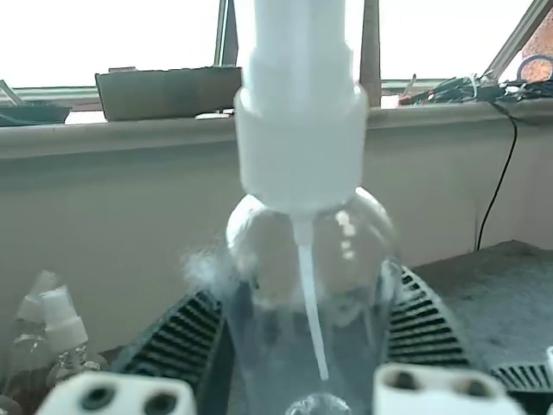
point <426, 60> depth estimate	89 cm
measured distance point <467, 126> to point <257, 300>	68 cm
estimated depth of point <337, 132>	7 cm
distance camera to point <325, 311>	8 cm
